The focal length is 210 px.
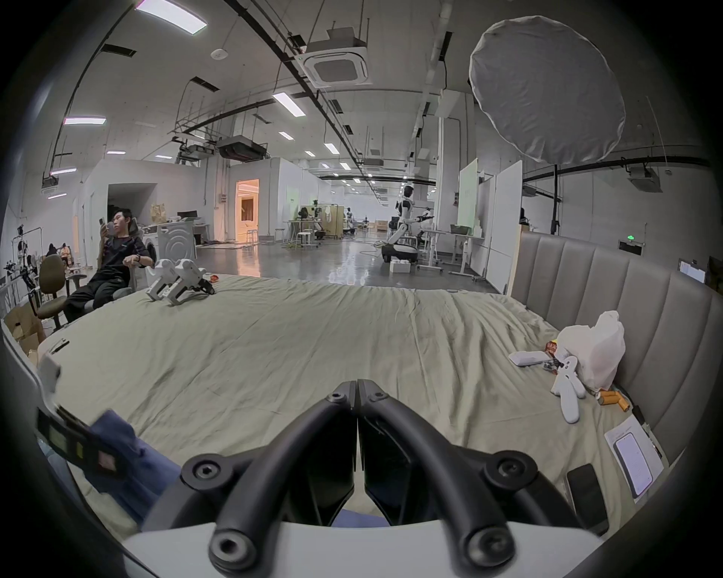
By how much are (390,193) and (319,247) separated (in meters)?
3.063

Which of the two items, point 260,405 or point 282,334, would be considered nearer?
point 260,405

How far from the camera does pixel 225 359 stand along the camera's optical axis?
0.415 m

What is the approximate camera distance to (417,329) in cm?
62.4

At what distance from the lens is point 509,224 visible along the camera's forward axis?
2.248 m

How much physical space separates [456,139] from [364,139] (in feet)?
11.192

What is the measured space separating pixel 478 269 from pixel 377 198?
4.516m

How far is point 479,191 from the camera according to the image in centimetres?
342.7

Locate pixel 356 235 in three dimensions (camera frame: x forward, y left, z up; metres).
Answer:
(6.756, 0.184, 1.735)

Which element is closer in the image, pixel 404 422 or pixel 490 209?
pixel 404 422

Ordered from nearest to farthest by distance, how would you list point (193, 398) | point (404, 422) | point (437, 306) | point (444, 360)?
point (404, 422) < point (193, 398) < point (444, 360) < point (437, 306)

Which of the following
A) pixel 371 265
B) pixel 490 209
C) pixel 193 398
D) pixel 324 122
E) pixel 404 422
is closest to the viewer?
pixel 404 422

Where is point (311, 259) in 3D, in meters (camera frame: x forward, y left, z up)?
(4.369, 1.041, 0.638)

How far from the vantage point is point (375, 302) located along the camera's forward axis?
822 mm

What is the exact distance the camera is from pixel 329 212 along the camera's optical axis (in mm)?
6663

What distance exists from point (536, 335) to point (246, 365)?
853mm

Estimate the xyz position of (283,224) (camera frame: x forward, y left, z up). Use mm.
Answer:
(6523, 2572, 2124)

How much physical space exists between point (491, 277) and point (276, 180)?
6.607 m

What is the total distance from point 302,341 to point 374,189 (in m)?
6.980

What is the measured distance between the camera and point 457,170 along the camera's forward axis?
482.6 cm

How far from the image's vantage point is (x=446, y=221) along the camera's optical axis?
516.7cm

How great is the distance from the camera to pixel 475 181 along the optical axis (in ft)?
10.135

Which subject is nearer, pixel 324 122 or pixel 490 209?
pixel 490 209
